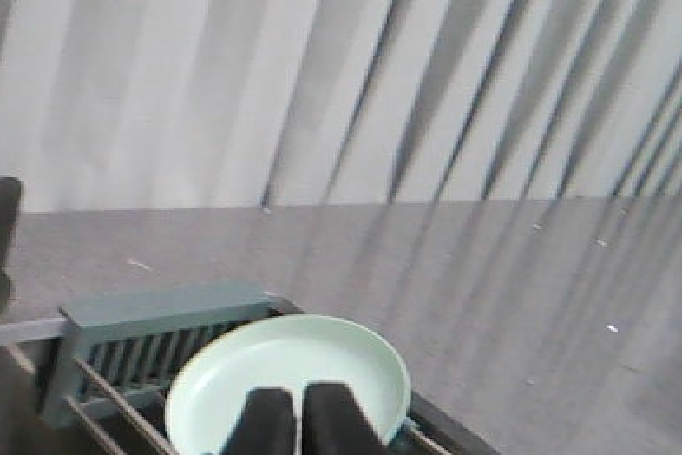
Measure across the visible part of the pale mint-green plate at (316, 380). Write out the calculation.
Physical span ~ 18.2 cm
Edge pixels: (168, 396), (406, 371)
Apparent span = sqrt((406 - 168)**2 + (396 - 371)**2) = 239 px
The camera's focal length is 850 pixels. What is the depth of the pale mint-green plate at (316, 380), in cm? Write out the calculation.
Distance = focal length * physical span / apparent span = 850 * 18.2 / 239 = 64.7 cm
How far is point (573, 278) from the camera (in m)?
1.065
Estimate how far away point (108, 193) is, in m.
0.803
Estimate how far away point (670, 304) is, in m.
1.092
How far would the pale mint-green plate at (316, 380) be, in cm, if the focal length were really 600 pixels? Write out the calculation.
Distance = focal length * physical span / apparent span = 600 * 18.2 / 239 = 45.7 cm
